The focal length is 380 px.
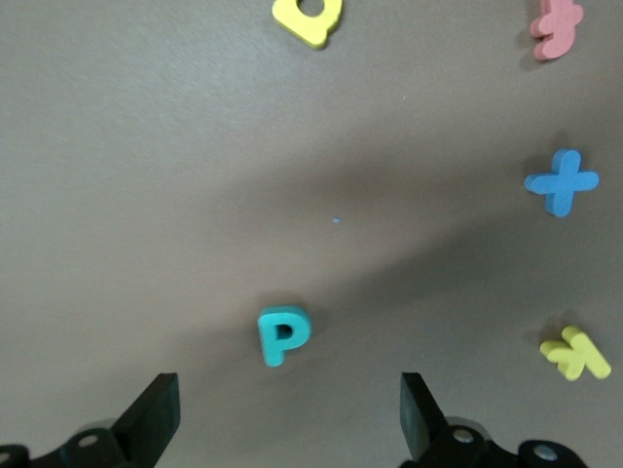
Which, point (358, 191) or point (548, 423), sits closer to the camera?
point (358, 191)

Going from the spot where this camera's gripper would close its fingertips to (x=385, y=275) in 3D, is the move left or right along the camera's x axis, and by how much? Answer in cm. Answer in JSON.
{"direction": "right", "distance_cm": 4.6}

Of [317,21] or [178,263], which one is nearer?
[317,21]

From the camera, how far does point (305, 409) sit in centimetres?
21.3

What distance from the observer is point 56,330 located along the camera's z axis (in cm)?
19.9

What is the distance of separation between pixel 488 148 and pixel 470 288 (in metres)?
0.07

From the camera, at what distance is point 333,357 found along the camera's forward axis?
203mm

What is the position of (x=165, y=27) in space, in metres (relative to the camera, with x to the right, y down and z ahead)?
(-0.062, -0.088, 0.157)

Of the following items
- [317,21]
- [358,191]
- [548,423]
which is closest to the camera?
[317,21]

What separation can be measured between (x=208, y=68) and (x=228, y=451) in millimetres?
208

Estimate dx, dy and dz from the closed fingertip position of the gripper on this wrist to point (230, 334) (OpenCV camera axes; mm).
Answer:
(-34, -11, 35)

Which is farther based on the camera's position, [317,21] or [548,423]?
[548,423]

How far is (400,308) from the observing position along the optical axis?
194 millimetres

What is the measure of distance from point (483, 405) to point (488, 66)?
0.18 m

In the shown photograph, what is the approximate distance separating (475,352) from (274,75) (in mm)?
172

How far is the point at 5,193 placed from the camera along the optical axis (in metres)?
0.18

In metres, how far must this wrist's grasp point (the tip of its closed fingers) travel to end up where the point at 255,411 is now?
0.07

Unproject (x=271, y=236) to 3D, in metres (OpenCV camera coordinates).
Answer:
(-0.021, -0.001, 0.183)

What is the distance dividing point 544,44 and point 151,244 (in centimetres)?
19.5

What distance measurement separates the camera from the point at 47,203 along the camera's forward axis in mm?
179

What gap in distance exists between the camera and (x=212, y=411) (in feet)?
0.70

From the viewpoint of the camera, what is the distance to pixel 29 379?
0.684 ft

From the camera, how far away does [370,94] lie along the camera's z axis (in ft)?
0.54

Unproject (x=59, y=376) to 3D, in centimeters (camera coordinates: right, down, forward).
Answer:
(-14.2, 7.7, 20.8)

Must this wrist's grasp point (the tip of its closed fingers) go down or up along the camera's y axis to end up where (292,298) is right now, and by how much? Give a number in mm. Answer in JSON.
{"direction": "up", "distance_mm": 31}

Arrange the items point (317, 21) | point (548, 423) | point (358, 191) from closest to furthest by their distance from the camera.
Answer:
1. point (317, 21)
2. point (358, 191)
3. point (548, 423)

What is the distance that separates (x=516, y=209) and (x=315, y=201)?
9.6 cm
